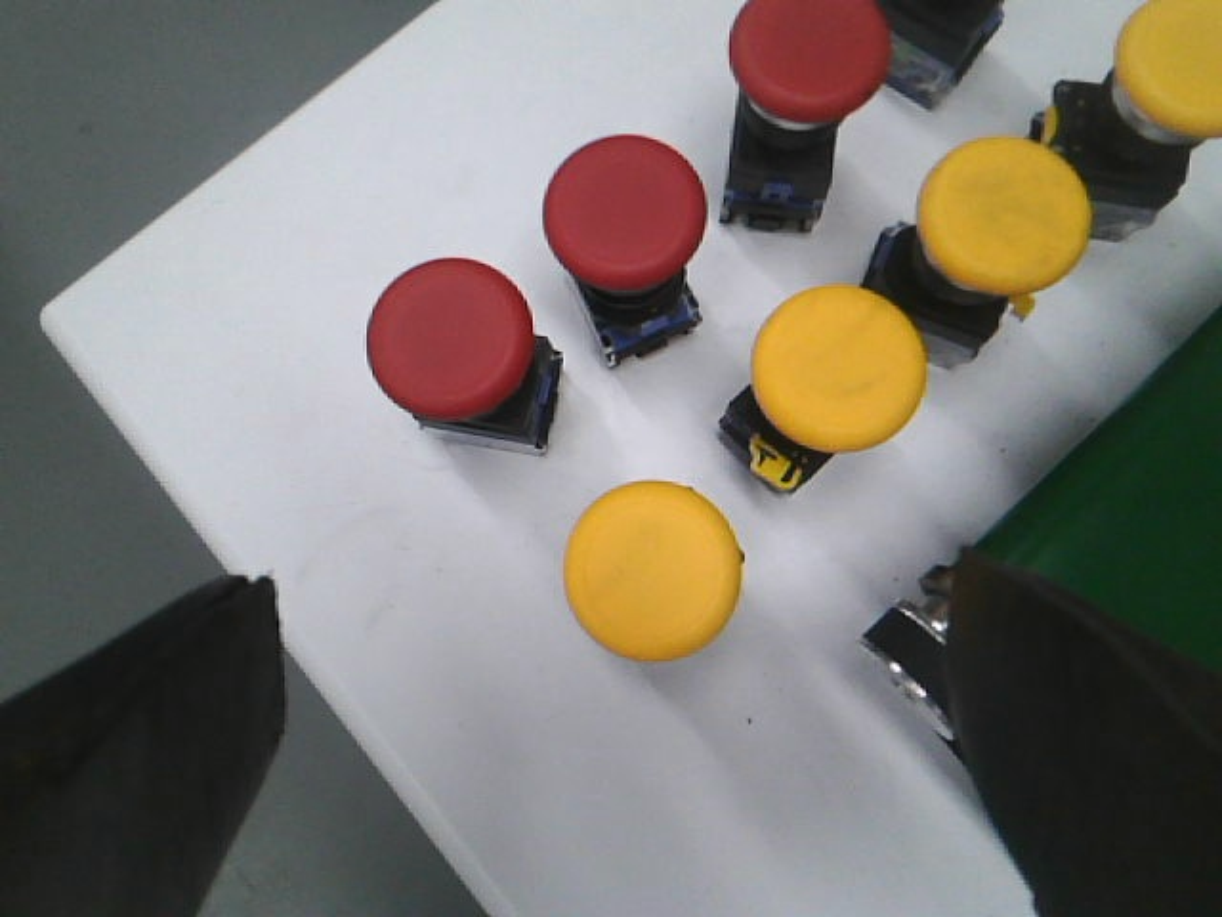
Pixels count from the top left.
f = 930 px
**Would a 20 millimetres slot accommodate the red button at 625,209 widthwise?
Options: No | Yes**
No

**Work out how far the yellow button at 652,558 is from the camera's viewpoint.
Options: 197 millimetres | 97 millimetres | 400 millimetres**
197 millimetres

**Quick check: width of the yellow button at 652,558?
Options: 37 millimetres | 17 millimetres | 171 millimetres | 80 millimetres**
37 millimetres

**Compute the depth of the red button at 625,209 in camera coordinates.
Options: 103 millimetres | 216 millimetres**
216 millimetres

